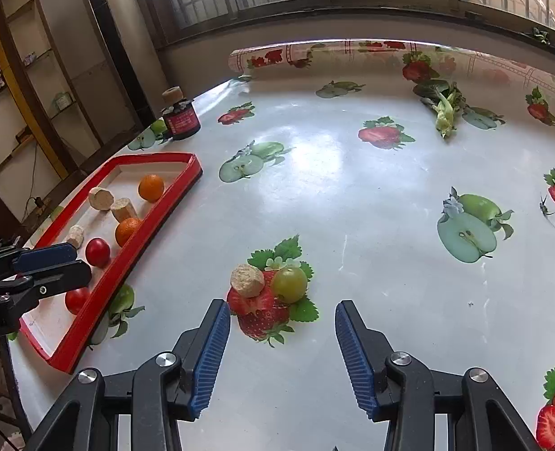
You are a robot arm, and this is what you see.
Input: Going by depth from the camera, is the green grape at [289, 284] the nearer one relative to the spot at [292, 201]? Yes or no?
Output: Yes
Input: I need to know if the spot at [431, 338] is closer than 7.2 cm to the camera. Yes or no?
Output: No
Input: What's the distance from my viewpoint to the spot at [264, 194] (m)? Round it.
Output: 0.29
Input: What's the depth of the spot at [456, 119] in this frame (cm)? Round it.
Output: 33
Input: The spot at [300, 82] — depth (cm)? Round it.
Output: 53
